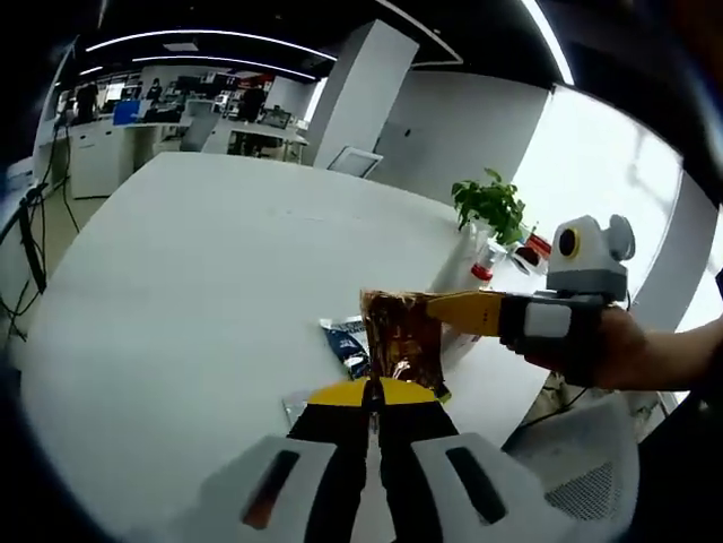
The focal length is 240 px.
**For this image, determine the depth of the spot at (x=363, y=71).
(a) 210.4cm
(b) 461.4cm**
(a) 210.4cm

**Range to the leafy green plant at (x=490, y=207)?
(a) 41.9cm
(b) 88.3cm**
(b) 88.3cm

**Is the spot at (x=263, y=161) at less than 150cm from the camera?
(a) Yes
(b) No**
(a) Yes

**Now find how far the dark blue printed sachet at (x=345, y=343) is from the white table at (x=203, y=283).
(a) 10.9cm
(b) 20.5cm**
(b) 20.5cm

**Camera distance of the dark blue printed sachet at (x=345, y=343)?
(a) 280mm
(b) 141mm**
(a) 280mm

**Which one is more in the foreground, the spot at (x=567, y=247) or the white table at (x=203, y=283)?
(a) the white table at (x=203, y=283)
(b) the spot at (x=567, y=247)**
(b) the spot at (x=567, y=247)

